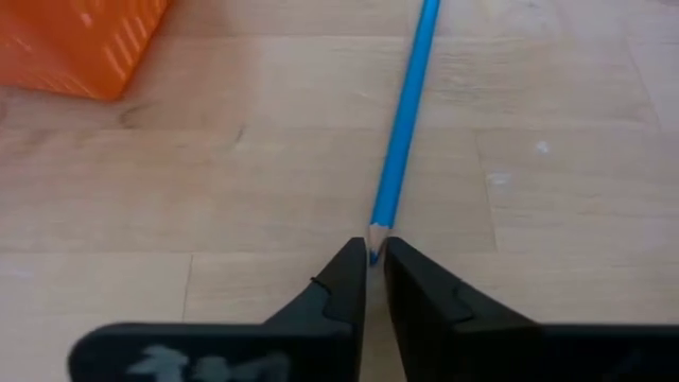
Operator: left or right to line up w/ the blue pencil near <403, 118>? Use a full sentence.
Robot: To bring the tool in line with the blue pencil near <403, 118>, nudge it right.
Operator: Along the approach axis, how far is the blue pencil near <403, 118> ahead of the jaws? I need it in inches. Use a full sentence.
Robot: Depth-wise, along the approach, the blue pencil near <403, 118> lies in front of the fingers by 1.4 inches.
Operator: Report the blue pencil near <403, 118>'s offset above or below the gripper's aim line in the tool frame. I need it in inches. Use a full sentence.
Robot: Measured in the wrist cam image, the blue pencil near <403, 118>'s vertical distance from the end effector's aim line is 1.4 inches up.
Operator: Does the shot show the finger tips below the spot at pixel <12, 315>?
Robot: No.
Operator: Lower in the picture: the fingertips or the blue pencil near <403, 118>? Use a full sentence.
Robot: In the picture, the fingertips appear lower than the blue pencil near <403, 118>.
